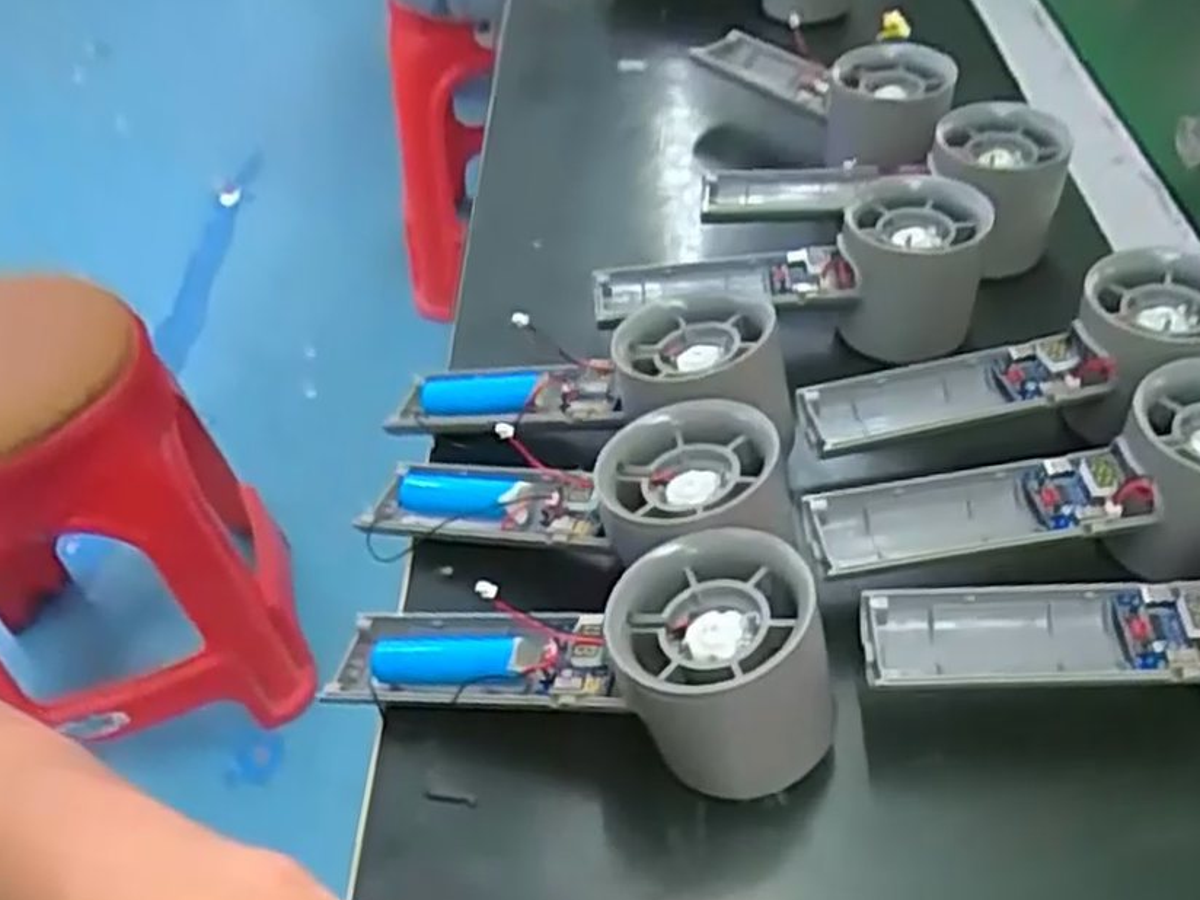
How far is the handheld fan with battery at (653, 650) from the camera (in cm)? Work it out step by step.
Endpoints: (362, 621), (833, 746)
Actual size ≈ 14.7 cm
Size in pixels = √((833 − 362)² + (746 − 621)²) = 487 px
Focal length ≈ 1050 px
Depth = focal length × actual size / size in pixels = 1050 × 14.7 / 487 = 31.7 cm
